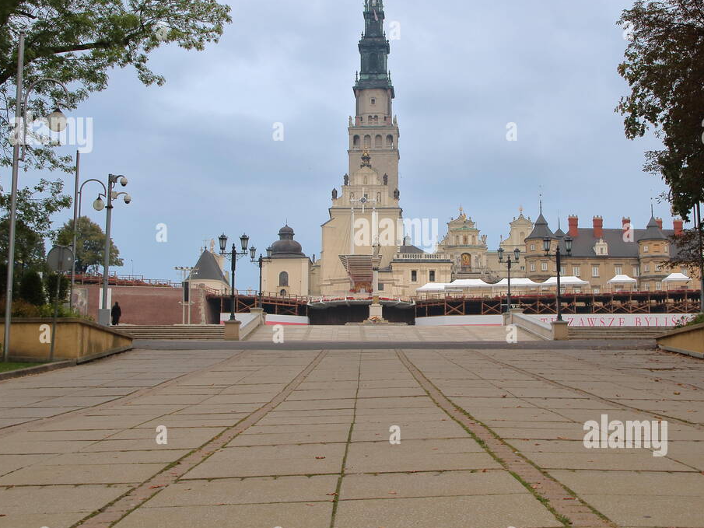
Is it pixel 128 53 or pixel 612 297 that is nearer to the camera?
pixel 128 53

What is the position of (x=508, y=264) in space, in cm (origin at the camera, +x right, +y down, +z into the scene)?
(964, 0, 4914)

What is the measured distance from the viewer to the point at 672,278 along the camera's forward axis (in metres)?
68.4

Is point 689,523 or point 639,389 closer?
point 689,523

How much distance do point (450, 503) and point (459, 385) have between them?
929cm

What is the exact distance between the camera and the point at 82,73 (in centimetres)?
2449

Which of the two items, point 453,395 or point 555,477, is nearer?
point 555,477

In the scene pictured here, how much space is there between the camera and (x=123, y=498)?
5.82 m

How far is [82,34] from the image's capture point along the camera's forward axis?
23649mm

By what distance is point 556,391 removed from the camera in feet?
43.9

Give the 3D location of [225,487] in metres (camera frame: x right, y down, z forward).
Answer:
(-0.95, 1.68, 6.09)

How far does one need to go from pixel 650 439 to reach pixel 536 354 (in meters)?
16.4

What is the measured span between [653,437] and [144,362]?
16.5 m

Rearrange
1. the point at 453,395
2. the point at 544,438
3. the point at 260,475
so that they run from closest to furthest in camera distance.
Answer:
the point at 260,475 → the point at 544,438 → the point at 453,395

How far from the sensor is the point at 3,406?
1255 centimetres

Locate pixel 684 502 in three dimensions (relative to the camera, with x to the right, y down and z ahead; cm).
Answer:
(219, 157, 518)

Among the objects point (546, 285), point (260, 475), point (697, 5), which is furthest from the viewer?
point (546, 285)

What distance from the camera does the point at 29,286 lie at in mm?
23025

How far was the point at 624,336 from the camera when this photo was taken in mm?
35516

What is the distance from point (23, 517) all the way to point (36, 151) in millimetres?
21101

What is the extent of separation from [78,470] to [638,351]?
21494mm

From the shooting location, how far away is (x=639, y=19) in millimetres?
24804

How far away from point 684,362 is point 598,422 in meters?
12.8
